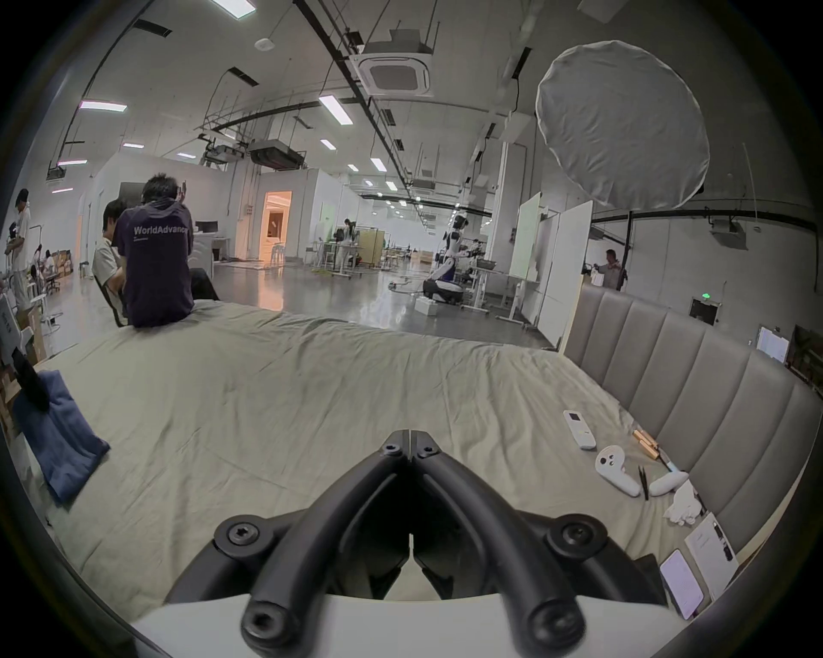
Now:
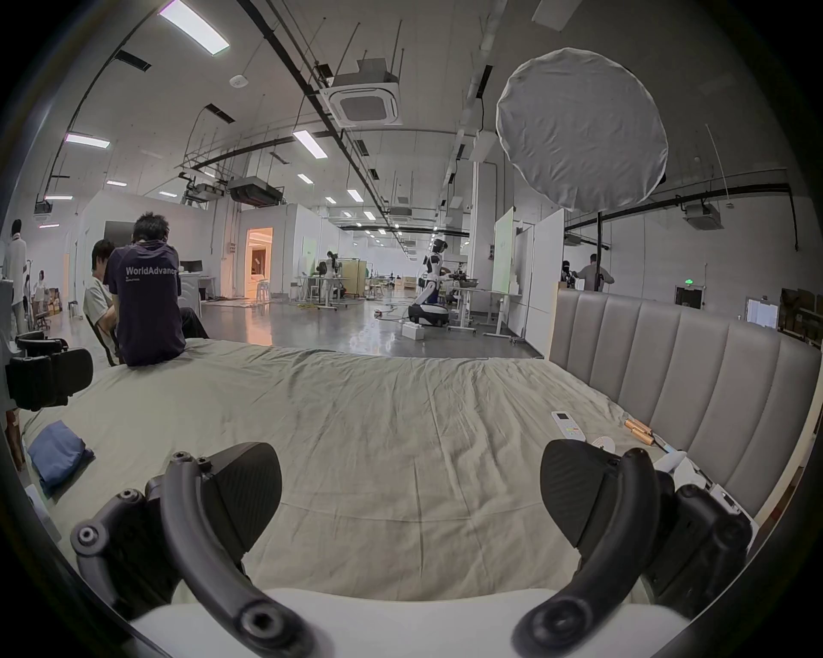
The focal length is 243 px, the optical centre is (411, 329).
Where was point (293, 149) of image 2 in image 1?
[318, 114]
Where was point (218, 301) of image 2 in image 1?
[231, 262]
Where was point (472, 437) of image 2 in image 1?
[483, 428]
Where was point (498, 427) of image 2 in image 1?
[510, 421]
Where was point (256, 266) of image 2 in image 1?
[273, 229]
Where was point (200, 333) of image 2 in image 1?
[211, 294]
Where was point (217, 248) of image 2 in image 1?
[233, 209]
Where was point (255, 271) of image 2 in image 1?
[271, 234]
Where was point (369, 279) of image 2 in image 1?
[386, 250]
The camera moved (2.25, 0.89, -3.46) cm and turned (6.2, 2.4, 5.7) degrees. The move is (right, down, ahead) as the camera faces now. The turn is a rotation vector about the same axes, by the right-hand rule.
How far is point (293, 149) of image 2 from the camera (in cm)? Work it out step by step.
Match in image 1: (318, 114)
Lens distortion: too large to triangulate
Estimated depth ~ 486.2 cm
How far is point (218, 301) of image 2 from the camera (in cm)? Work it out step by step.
Match in image 1: (231, 262)
Lens distortion: too large to triangulate
Estimated depth ~ 540.9 cm
